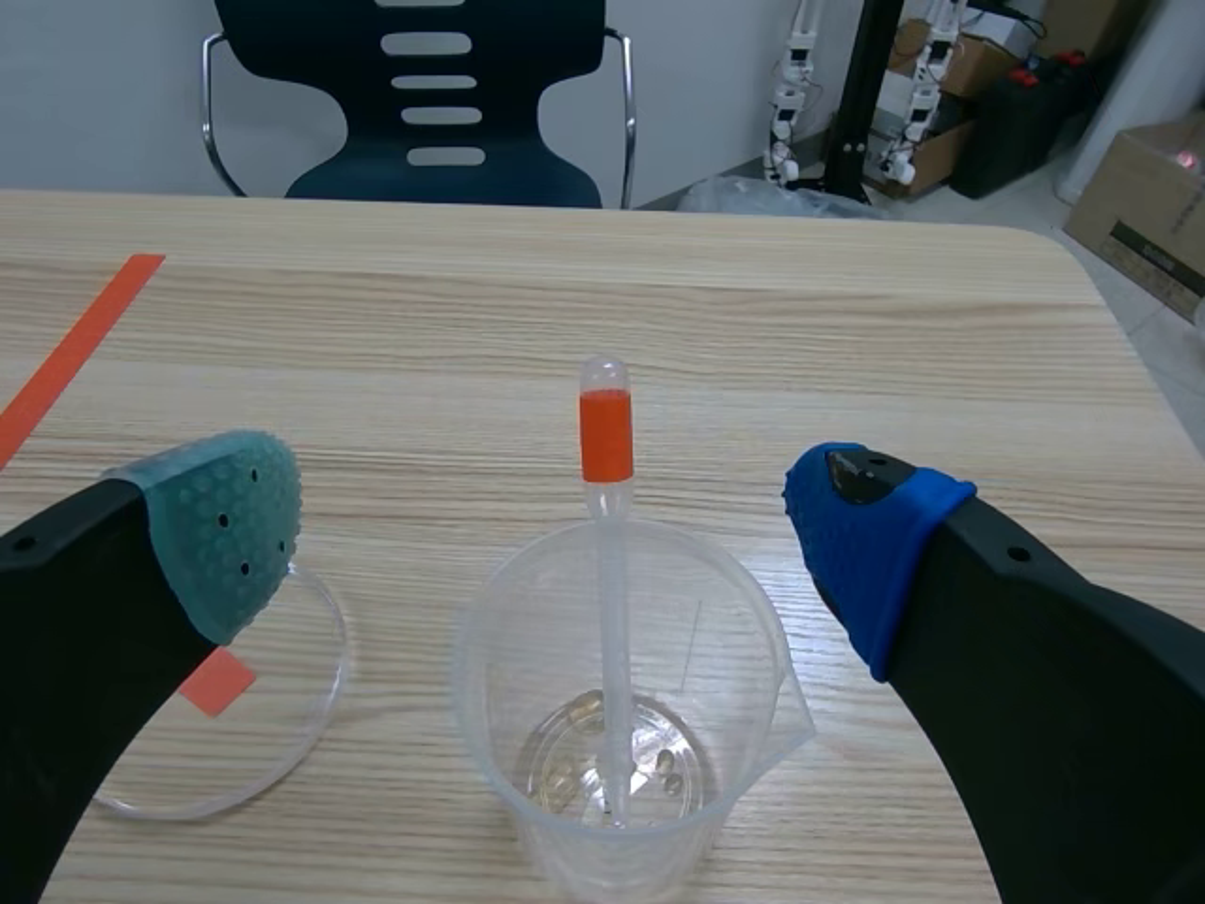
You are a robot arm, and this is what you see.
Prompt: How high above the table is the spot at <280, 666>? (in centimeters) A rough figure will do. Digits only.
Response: 0

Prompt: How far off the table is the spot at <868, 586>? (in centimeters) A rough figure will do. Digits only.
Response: 16

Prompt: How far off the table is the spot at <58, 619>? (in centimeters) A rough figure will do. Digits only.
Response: 18

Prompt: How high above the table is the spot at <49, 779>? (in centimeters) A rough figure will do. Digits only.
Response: 17

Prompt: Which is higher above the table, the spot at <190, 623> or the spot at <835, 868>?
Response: spot at <190, 623>

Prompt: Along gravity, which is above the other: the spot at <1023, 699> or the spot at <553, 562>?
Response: spot at <1023, 699>

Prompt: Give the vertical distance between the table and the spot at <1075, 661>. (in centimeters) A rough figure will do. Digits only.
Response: 19

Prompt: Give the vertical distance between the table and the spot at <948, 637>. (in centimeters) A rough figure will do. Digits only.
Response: 17

